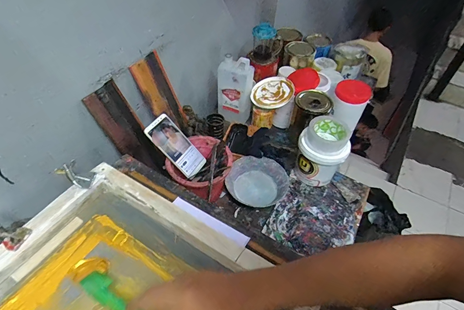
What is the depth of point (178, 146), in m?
0.672
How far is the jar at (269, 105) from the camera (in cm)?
89.9
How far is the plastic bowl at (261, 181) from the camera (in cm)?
74.3
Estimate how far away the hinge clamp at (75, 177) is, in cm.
51.1
